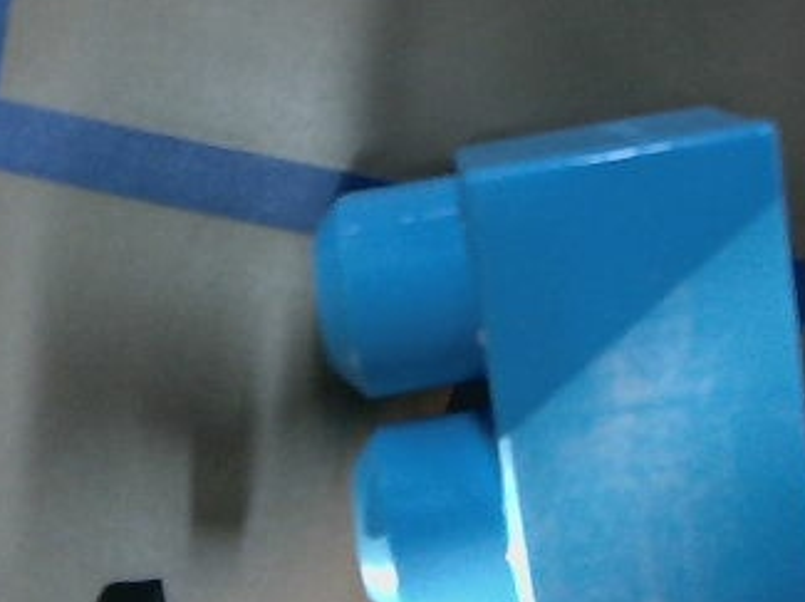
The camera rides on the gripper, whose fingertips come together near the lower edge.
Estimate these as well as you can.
### I'd like the distance from the camera to the blue block at <605, 268>.
Depth: 13.2 centimetres.

### how far left or right do the fingers have to go to be in line with the blue block at <605, 268>
It comes to 0.8 centimetres right.

